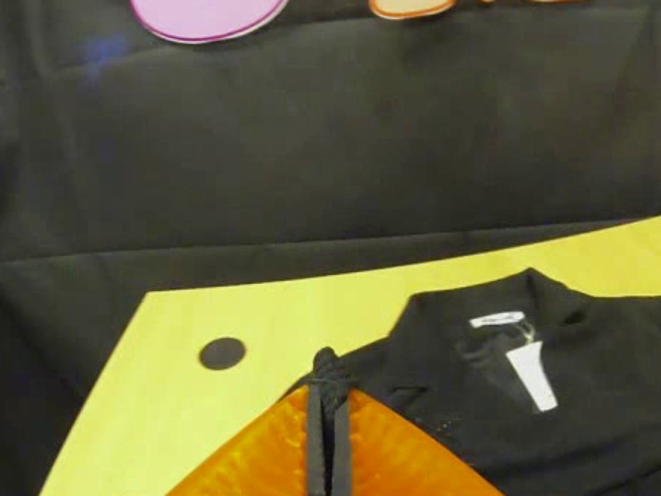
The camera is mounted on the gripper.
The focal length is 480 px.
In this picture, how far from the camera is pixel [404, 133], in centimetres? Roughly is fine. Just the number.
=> 59
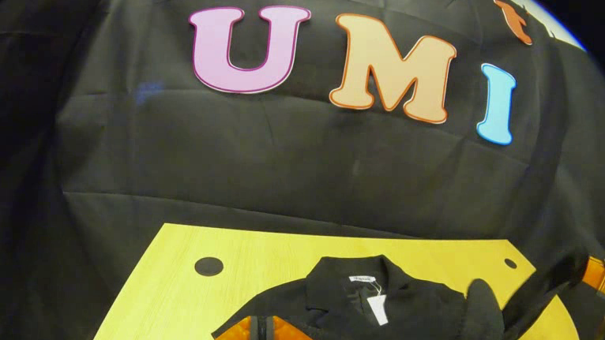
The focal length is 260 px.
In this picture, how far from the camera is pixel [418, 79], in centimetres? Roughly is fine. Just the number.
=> 56
